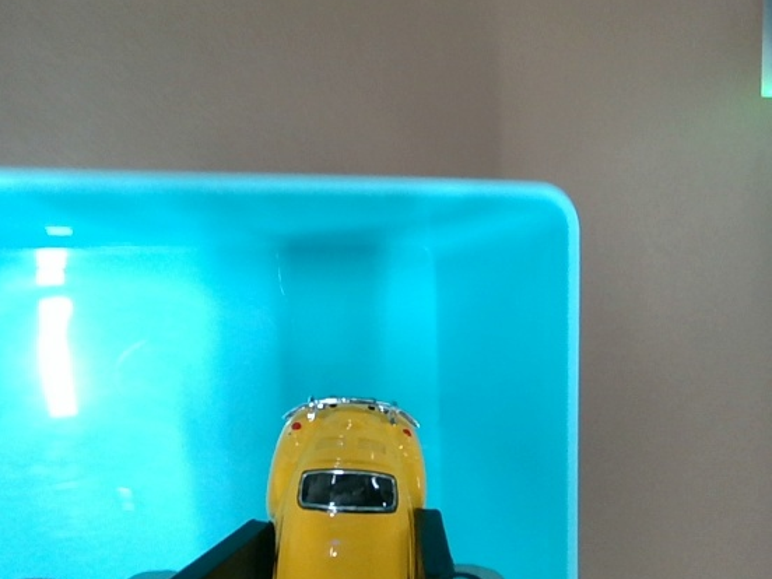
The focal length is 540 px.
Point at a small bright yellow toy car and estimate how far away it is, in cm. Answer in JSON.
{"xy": [346, 490], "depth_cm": 14.0}
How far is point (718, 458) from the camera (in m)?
0.339
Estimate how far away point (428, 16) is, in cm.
26.7
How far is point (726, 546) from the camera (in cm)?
34.6
